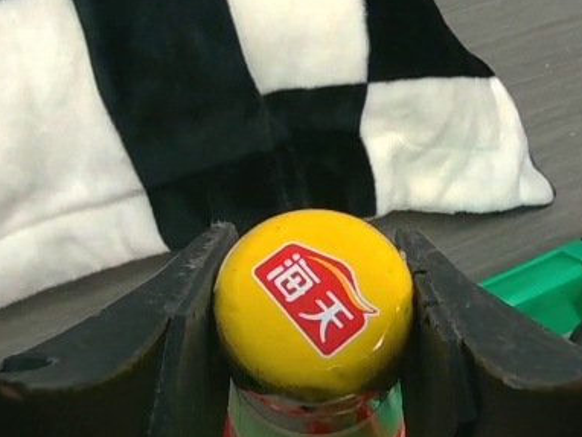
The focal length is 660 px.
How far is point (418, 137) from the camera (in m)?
0.346
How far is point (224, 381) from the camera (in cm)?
12.0
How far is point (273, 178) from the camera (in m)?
0.318
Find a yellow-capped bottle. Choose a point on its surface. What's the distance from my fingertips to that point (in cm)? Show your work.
Where the fingertips would meet: at (312, 244), depth ≈ 14.9 cm
Yellow-capped bottle: at (313, 297), depth ≈ 10.4 cm
Forward = object depth − fingertip depth = 10.4 − 14.9 = -4.5 cm
Right of the fingertips ≈ 0.1 cm
Down from the fingertips ≈ 0.3 cm
Straight-line distance = √(forward² + right² + down²) = √((-4.5)² + 0.1² + 0.3²) = 4.5 cm
